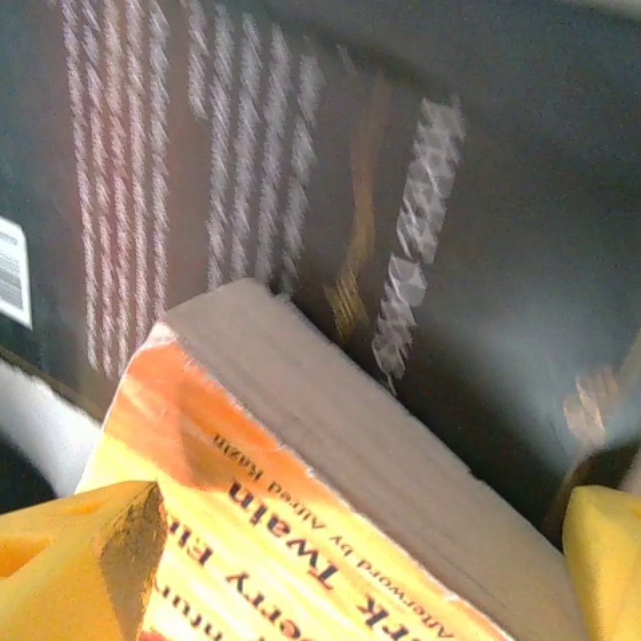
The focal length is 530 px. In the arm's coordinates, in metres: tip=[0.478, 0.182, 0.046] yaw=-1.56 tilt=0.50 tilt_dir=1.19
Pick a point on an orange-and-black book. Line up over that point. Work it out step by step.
Orange-and-black book: at (267, 521)
Where the gripper would land: (365, 508)
Offset right in the image ≈ -0.012 m
Offset up in the image ≈ 0.001 m
Image right, in the arm's axes = (cos(yaw), sin(yaw)) = (cos(-1.56), sin(-1.56)) = (0.011, -1.000)
Image up, in the arm's axes = (-sin(yaw), cos(yaw)) = (1.000, 0.011)
Move = offset right × image right + offset up × image up = -0.012 × (0.011, -1.000) + 0.001 × (1.000, 0.011) = (0.001, 0.012) m
Goal = tip + move = (0.478, 0.182) + (0.001, 0.012) = (0.479, 0.194) m
Distance to move = √(0.001² + 0.012²) = 0.012 m
Lined up to begin with (within 0.02 m)? 0.012 < 0.02, so yes
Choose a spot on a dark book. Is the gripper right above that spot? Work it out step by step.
Dark book: at (334, 200)
Where the gripper would land: (365, 508)
Offset right in the image ≈ -0.011 m
Offset up in the image ≈ 0.053 m
Image right, in the arm's axes = (cos(yaw), sin(yaw)) = (cos(-1.56), sin(-1.56)) = (0.011, -1.000)
Image up, in the arm's axes = (-sin(yaw), cos(yaw)) = (1.000, 0.011)
Move = offset right × image right + offset up × image up = -0.011 × (0.011, -1.000) + 0.053 × (1.000, 0.011) = (0.053, 0.012) m
Goal = tip + move = (0.478, 0.182) + (0.053, 0.012) = (0.531, 0.194) m
Distance to move = √(0.053² + 0.012²) = 0.054 m
Lined up (within 0.02 m)? 0.054 ≥ 0.02, so no
